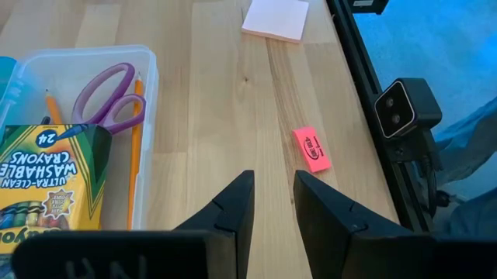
### Where in the image do you see a yellow-green crayon box, and how far from the camera (in cm)?
[43, 178], 18.4 cm

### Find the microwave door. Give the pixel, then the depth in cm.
not visible

### Where in the image do you see the purple-handled scissors, and how far from the camera (in cm)?
[105, 98], 26.5 cm

### Find the tiny pink eraser. Give the pixel, then the depth in cm.
[311, 149], 24.2 cm

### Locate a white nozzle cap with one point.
no white nozzle cap visible

